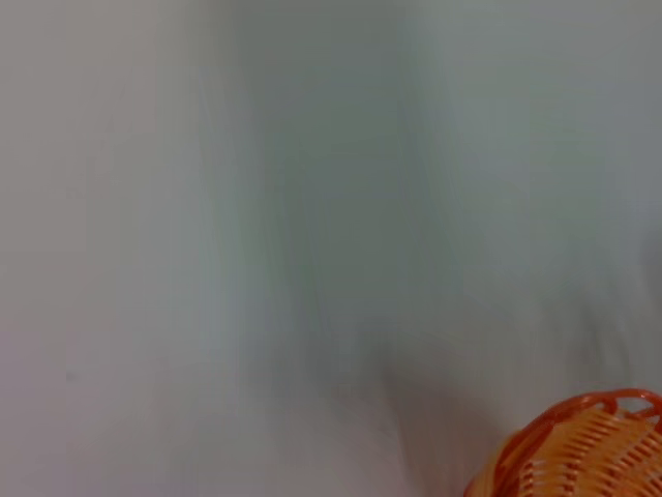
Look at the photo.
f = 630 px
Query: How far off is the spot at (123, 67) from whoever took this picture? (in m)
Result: Roughly 0.230 m from the viewpoint.
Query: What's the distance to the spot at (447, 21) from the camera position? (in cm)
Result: I'd say 30.6 cm.
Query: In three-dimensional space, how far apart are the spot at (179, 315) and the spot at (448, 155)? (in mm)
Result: 148 mm or so.
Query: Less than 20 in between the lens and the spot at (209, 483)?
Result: Yep
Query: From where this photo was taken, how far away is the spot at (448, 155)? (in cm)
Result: Looks like 29.7 cm.
